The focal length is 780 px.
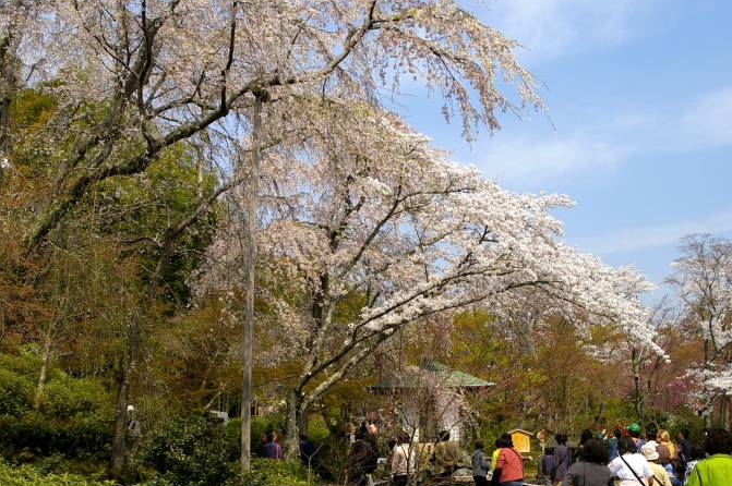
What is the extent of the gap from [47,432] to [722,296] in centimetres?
2634

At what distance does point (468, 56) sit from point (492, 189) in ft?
10.0

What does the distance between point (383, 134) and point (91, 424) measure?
719cm

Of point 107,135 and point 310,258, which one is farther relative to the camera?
point 310,258

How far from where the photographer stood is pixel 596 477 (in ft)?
23.8

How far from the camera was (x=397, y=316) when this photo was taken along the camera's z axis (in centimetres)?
1202

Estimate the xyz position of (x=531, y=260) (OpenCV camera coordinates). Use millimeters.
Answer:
(2567, 280, 11973)

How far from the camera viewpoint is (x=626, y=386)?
103ft

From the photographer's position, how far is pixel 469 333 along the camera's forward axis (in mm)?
20579

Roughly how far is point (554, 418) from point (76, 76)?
1621 centimetres

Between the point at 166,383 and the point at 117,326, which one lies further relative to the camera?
the point at 166,383

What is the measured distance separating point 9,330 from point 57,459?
1.90m

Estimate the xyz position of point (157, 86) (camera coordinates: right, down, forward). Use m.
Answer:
(-2.85, -2.14, 10.83)

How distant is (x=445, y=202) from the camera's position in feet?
42.1

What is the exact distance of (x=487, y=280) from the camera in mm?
12849

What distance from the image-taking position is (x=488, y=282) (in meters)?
12.9

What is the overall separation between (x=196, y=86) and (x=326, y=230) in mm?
5825

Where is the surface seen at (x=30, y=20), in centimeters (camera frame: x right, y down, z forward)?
(-444, -294, 1055)

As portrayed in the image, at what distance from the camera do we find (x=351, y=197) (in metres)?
14.8

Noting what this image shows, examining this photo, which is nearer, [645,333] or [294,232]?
[645,333]

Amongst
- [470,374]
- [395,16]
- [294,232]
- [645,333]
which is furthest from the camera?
[470,374]

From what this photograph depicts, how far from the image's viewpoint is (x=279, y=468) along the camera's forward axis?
944 centimetres

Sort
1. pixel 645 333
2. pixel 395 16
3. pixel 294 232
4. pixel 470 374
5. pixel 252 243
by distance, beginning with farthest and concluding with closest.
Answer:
pixel 470 374, pixel 294 232, pixel 645 333, pixel 395 16, pixel 252 243
